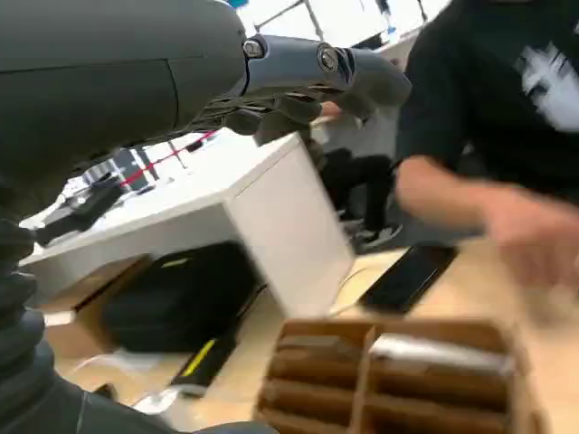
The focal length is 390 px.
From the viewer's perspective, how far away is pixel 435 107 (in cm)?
54.2

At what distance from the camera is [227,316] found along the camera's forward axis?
0.565m

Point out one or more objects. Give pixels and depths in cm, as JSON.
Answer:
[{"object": "person", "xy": [551, 100], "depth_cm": 52.0}]

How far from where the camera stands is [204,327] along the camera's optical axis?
534 mm

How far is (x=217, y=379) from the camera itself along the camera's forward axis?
45.7cm

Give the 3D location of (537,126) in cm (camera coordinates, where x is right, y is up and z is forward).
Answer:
(35.9, 13.2, 54.0)

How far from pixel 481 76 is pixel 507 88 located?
0.039 metres

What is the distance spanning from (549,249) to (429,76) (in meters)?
0.352

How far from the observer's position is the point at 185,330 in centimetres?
52.0

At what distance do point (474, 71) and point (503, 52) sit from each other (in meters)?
0.043

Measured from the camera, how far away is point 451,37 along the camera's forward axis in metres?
0.553

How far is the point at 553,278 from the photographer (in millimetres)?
305

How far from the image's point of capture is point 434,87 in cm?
55.4

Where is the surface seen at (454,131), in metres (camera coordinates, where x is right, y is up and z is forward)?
(0.232, 0.120, 0.533)
